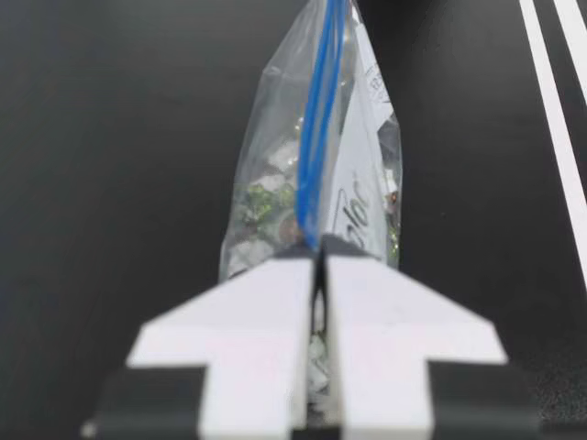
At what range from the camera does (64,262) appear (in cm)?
28.4

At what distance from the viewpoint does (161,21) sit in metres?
0.394

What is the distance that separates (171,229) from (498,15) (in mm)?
279

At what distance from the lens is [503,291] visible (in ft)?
0.931

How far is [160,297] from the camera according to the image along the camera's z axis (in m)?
0.275

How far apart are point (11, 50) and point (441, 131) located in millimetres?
275

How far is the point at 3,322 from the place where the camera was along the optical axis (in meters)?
0.265

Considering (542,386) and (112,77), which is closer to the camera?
(542,386)

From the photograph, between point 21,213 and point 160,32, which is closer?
point 21,213

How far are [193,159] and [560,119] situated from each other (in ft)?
0.720

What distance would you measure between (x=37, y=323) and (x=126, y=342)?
43 mm

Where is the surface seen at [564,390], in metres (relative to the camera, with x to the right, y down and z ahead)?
(0.111, 0.076, 0.255)

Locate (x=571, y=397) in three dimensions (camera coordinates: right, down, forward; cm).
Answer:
(11.3, 7.9, 25.4)

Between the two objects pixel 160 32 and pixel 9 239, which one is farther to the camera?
pixel 160 32

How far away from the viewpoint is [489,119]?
0.353m

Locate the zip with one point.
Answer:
(316, 137)

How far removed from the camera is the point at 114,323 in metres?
0.267

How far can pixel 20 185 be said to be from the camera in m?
0.311
